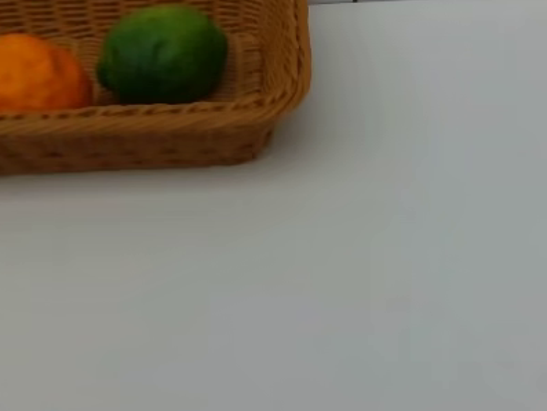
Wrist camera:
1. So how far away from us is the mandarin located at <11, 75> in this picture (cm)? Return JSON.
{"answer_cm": 51.3}
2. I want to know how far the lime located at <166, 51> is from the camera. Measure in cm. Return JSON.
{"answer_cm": 54.8}
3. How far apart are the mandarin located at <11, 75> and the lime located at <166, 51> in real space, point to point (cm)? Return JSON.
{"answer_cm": 9.6}
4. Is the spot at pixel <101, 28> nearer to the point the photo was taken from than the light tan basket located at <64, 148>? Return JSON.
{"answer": false}
